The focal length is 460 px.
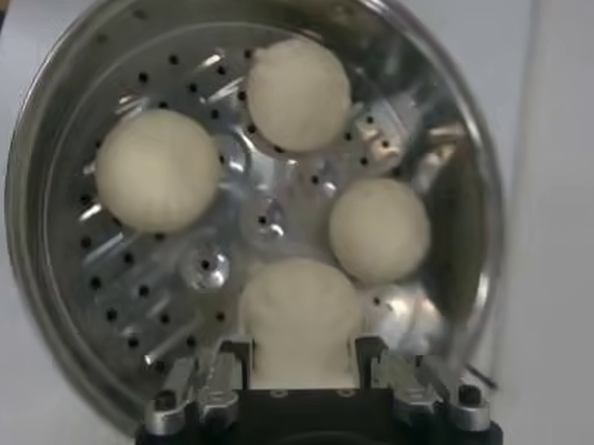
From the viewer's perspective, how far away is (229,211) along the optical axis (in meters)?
0.321

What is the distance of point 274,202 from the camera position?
13.06 inches

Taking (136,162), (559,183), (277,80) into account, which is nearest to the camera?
(136,162)

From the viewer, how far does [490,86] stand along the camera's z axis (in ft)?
1.987

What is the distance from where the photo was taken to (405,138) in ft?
1.176

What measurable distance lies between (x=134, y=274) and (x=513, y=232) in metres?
0.462

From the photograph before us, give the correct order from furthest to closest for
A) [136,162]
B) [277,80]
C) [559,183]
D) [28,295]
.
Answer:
[559,183] → [277,80] → [136,162] → [28,295]

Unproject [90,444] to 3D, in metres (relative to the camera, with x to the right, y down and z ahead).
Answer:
(-0.187, 0.201, 0.403)

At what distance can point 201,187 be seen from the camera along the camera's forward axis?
286 millimetres

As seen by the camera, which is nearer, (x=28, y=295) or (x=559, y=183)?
(x=28, y=295)

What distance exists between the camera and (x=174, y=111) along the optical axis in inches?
11.62

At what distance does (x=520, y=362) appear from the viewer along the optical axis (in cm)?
55.8

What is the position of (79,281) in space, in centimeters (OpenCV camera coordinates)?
(-13.6, 3.7, 28.2)

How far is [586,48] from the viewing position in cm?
62.2

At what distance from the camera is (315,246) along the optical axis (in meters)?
0.336

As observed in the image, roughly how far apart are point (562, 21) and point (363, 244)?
51.1 cm

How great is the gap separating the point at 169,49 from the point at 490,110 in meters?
0.441

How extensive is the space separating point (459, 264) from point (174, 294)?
20.4 cm

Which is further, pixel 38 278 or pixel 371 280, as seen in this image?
pixel 371 280

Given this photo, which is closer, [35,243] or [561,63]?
[35,243]

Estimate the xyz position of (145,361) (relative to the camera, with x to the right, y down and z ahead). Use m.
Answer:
(-0.099, 0.090, 0.293)

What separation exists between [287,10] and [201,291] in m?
0.200

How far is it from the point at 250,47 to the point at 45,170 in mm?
163
